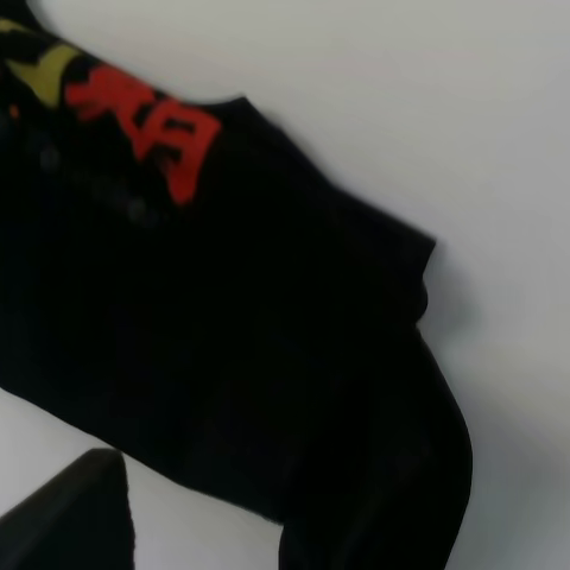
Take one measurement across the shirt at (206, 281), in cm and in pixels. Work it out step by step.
True size ≈ 14.9 cm
Edges: (104, 441), (294, 144)
Size in the image = √((294 − 104)² + (441 − 144)²) = 353 px
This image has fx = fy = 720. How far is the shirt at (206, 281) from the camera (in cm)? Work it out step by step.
Depth = focal length × true size ÷ size in the image = 720 × 14.9 ÷ 353 = 30.4 cm
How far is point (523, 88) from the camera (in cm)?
31.3
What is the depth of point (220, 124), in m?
0.299
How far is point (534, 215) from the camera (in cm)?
31.9
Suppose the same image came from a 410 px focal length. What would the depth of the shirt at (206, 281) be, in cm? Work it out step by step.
Depth = focal length × true size ÷ size in the image = 410 × 14.9 ÷ 353 = 17.3 cm
